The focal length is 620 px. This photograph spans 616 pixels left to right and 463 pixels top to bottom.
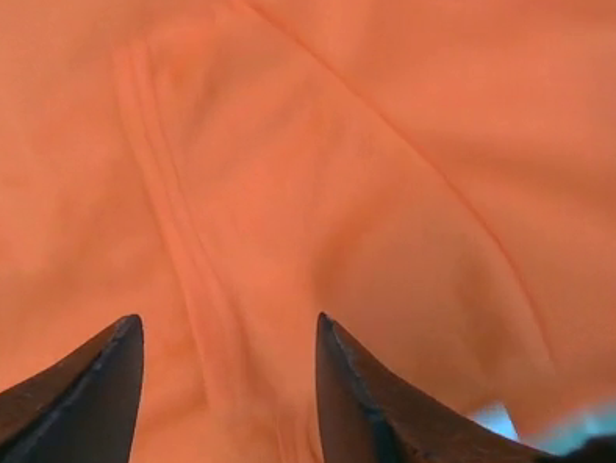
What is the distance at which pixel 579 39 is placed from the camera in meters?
0.22

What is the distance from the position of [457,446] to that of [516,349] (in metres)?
0.19

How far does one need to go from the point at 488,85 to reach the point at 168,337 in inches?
6.18

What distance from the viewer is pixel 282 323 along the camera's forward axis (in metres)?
0.25

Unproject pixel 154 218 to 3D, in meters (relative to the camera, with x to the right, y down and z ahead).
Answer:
(-0.061, -0.005, 0.239)

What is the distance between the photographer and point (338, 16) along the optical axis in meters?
0.22

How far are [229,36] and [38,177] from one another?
0.307 feet

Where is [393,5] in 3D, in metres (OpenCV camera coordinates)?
(0.029, -0.077, 0.217)

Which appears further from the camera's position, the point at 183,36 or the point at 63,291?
the point at 63,291

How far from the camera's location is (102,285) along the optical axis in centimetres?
24.7

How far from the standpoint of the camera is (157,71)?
0.22 m

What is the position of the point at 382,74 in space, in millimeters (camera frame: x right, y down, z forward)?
(26, -56, 223)

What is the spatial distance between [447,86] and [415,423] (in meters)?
0.16

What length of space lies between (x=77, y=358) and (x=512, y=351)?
0.19 m

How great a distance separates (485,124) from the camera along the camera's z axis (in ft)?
0.74

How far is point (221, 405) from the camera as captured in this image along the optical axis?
0.26 meters

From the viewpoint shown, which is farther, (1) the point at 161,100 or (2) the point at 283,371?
(2) the point at 283,371

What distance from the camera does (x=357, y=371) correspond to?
107mm

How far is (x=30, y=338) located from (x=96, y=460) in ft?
0.58

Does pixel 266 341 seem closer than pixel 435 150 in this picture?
No

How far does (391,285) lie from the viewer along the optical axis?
0.798 ft
